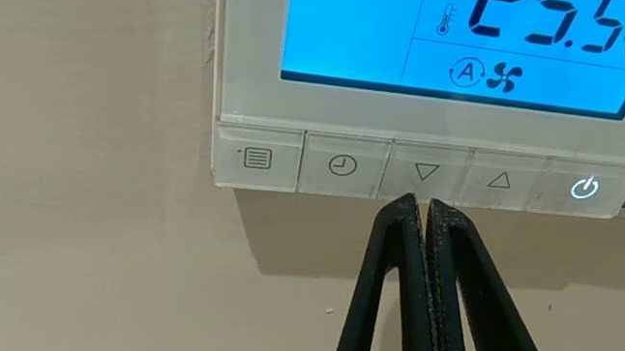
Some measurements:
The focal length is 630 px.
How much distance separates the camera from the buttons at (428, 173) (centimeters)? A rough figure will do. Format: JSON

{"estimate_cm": 13}

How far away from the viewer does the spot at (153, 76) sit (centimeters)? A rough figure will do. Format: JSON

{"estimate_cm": 13}

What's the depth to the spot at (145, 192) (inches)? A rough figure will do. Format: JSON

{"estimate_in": 6}

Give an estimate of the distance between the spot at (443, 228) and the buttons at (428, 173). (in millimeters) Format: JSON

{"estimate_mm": 16}

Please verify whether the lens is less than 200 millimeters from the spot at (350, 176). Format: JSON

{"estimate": true}

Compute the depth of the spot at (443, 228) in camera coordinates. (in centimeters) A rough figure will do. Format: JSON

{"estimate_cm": 11}

